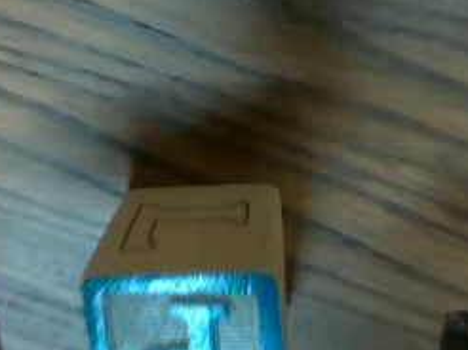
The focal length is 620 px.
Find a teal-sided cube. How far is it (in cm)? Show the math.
Pixel: (185, 272)
Edges: (86, 312), (284, 309)
Span in the image = √((284 − 86)² + (312 − 309)²) = 198 px
True span ≈ 2.8 cm
Distance from the camera = focal length × true span ÷ span in the image = 620 × 2.8 ÷ 198 = 8.8 cm
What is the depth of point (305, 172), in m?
0.113
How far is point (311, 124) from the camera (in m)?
0.110
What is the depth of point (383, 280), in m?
0.119
